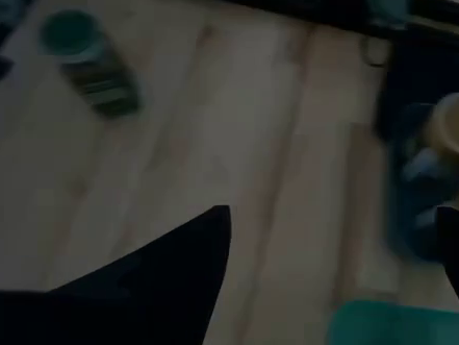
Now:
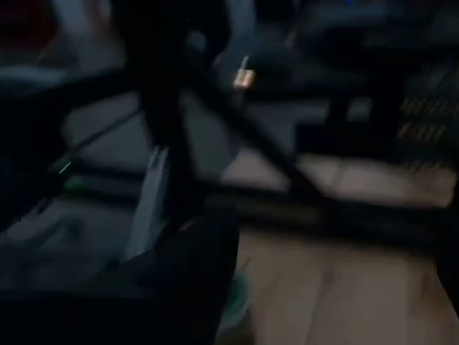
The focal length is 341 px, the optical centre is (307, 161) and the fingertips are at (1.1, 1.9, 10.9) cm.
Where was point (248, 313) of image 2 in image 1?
[110, 52]
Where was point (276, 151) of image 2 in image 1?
out of view
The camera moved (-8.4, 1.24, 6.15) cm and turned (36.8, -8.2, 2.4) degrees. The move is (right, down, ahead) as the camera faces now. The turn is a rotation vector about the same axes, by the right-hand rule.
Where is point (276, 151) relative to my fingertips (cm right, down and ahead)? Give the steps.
Same point in image 1: out of view, so can't triangulate
Estimated depth ≈ 37.4 cm
Right of the camera = (x - centre x) · depth / focal length = (276 - 307) · 37.4 / 341 = -3.4 cm
Down from the camera = (y - centre y) · depth / focal length = (151 - 161) · 37.4 / 341 = -1.1 cm
Offset = (right, down, depth) - fingertips = (-3.4, -1.1, 37.4) - (1.1, 1.9, 10.9) = (-4.5, -3.0, 26.5) cm
Between the fingers? no
